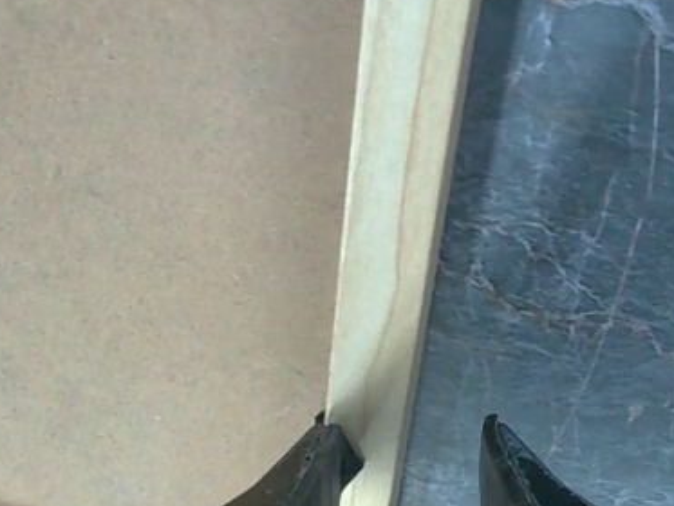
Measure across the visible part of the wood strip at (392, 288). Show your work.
Real span ≈ 1.7 cm
Edges: (338, 280), (429, 294)
Apparent span = sqrt((429 - 338)^2 + (294 - 280)^2) = 92 px
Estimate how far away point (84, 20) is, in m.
0.13
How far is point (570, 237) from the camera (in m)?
0.14
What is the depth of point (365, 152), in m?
0.13
